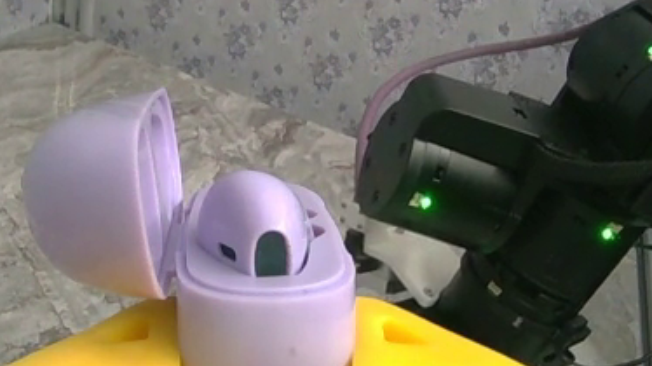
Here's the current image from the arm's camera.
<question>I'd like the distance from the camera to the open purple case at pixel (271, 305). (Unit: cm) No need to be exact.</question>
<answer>The depth is 7 cm.</answer>
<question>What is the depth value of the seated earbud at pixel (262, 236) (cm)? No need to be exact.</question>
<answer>Maybe 7 cm.</answer>
